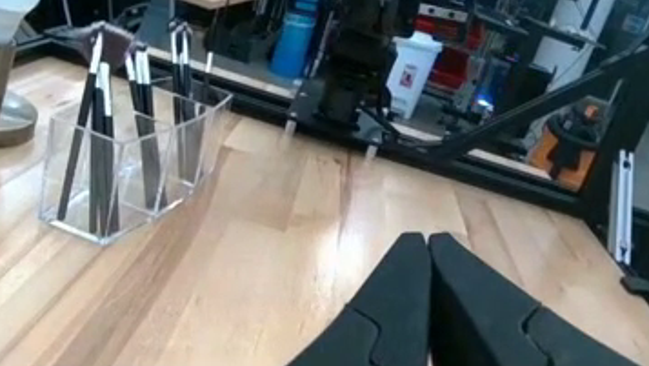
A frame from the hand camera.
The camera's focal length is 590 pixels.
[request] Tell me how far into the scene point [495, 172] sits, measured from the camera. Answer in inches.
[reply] roughly 31.7in
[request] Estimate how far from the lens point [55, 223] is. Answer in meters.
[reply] roughly 0.429m
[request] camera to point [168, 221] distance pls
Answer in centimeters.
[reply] roughly 48.0cm
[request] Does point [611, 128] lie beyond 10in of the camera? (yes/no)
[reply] yes
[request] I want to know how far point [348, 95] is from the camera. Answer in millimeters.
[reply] roughly 747mm
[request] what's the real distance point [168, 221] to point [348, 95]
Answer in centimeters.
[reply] roughly 33.9cm
